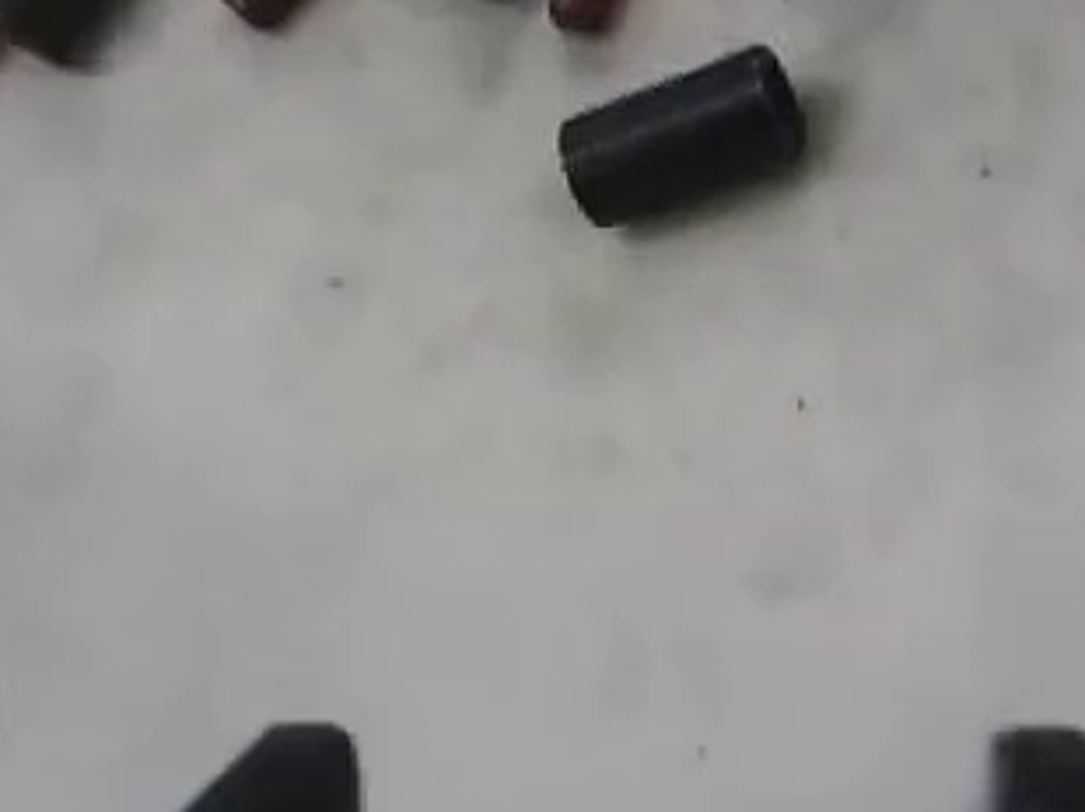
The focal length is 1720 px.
Measure longest side of the lone sleeve. Reply in plain English.

3.6 centimeters or so.

open gripper how much for the lone sleeve? Reply in plain English.

1.9 centimeters

